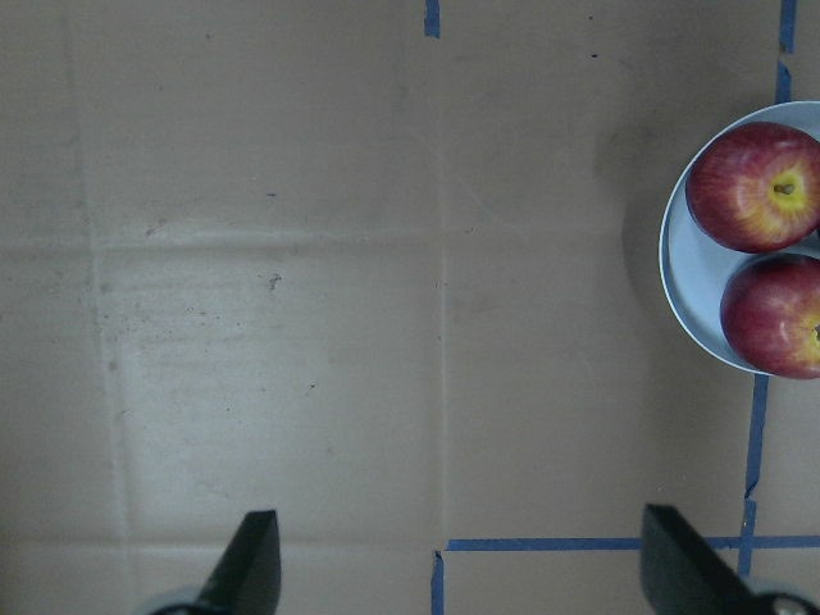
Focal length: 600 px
gripper move toward the plate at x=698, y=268 (centimetres) ... right: 18.0, up: 6.0, forward: 25.3
